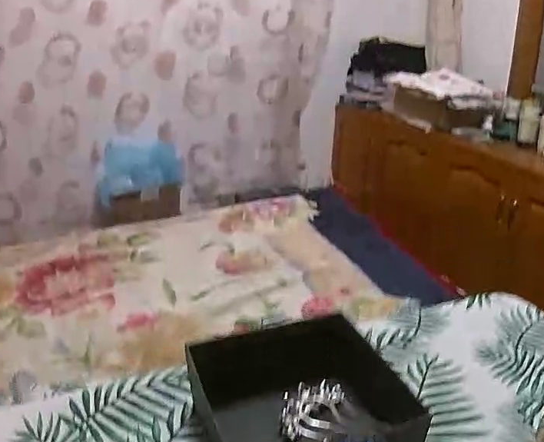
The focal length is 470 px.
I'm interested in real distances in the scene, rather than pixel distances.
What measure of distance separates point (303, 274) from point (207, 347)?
2.704 feet

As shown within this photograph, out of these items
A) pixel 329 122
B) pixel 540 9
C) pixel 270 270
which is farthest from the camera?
pixel 329 122

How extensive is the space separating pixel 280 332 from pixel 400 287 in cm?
78.9

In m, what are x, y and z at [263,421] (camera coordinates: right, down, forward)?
(-0.009, 0.147, 0.327)

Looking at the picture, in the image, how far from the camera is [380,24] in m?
2.261

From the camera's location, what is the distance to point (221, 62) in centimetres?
207.2

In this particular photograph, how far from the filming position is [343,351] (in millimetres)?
361

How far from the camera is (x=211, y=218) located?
144.3 centimetres

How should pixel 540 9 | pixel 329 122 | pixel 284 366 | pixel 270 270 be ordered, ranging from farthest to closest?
pixel 329 122 > pixel 540 9 > pixel 270 270 > pixel 284 366

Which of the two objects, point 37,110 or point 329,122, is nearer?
point 37,110

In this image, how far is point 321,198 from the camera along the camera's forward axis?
5.245 feet

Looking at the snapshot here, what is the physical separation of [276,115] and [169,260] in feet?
3.981

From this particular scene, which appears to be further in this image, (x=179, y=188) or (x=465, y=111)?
(x=179, y=188)

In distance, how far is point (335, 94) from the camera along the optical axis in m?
2.361

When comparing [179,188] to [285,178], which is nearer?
[179,188]

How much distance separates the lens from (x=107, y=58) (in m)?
1.879

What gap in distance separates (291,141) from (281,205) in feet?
2.735

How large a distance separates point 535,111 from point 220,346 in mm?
1784

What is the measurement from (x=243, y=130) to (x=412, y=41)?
0.987 meters

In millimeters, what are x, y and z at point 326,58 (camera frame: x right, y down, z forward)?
(241, -825, 2267)

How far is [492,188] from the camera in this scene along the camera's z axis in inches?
59.50

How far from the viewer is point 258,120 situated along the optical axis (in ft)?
7.261

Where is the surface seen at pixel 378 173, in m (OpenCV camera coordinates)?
(0.474, -0.225, 2.115)
